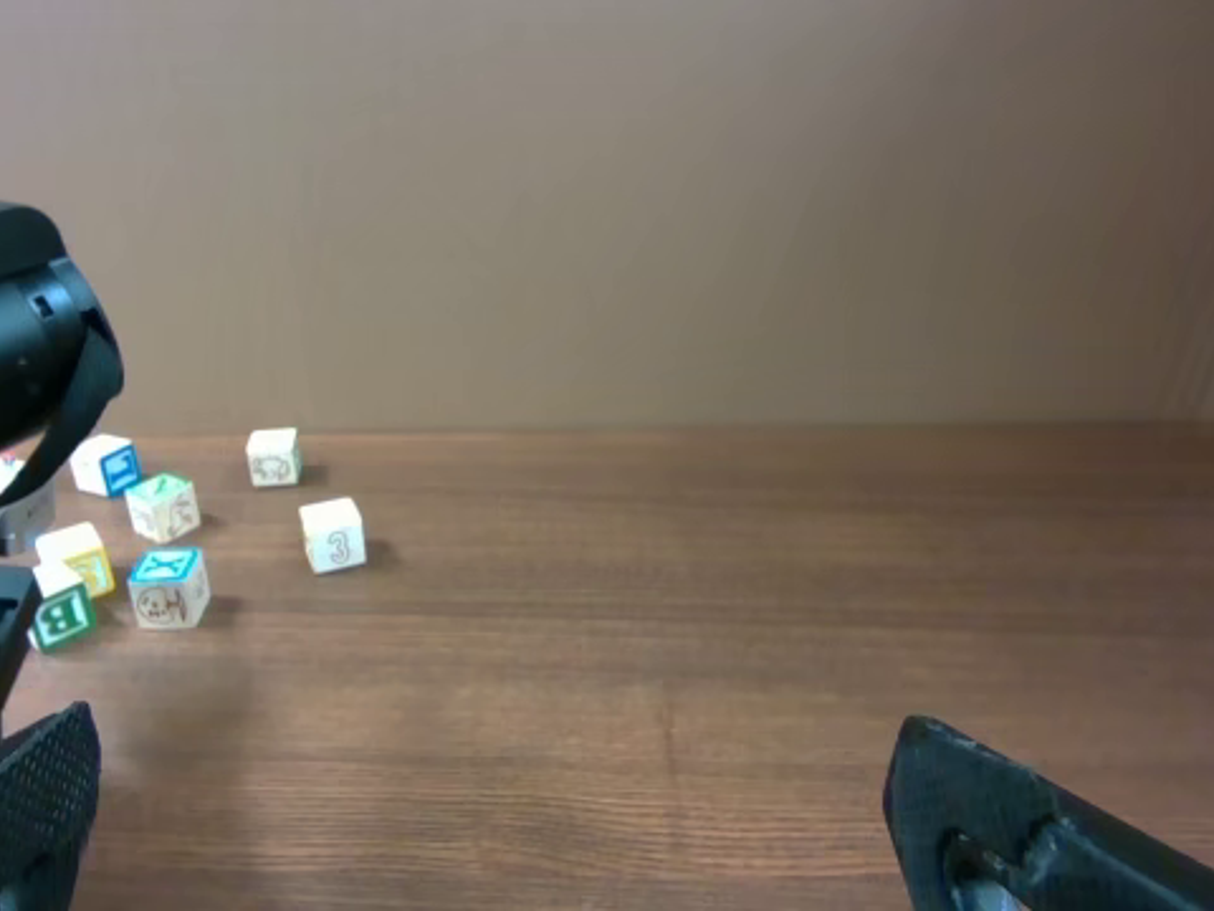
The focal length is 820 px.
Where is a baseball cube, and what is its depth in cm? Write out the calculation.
Position in the image: (165, 578)
Edges: (130, 589), (208, 589)
Size in the image = 208 - 130 = 78 px
True size: about 3.8 cm
Distance from the camera = focal length * true size / size in the image = 820 * 3.8 / 78 = 39.9 cm
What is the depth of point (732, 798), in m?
0.314
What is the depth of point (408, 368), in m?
0.625
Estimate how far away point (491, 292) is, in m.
0.598
